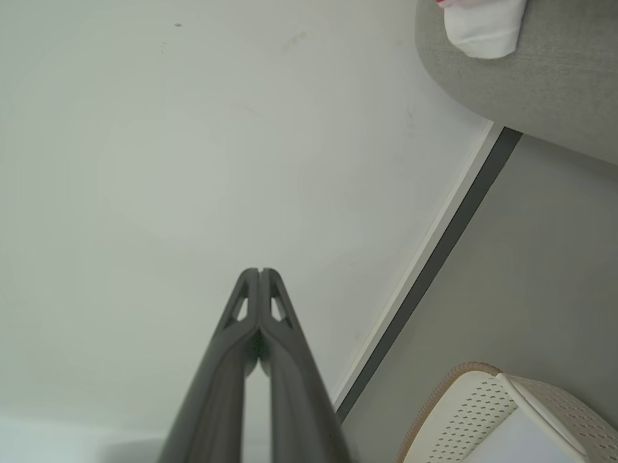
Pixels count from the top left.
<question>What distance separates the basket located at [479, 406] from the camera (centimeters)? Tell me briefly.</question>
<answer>The basket located at [479, 406] sits 50.5 cm from the camera.</answer>
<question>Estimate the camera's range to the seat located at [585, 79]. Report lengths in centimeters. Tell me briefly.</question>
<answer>The seat located at [585, 79] lies at roughly 21.8 cm from the camera.</answer>
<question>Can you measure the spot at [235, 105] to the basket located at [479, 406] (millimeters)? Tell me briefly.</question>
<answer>Between the spot at [235, 105] and the basket located at [479, 406], the distance is 595 mm.</answer>
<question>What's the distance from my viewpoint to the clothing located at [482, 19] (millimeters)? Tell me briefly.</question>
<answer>The clothing located at [482, 19] has a depth from the camera of 254 mm.</answer>
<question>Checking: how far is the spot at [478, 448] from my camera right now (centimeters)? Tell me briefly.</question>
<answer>The distance from the camera to the spot at [478, 448] is 52.1 cm.</answer>
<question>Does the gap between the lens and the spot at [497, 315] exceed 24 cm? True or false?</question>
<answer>True</answer>
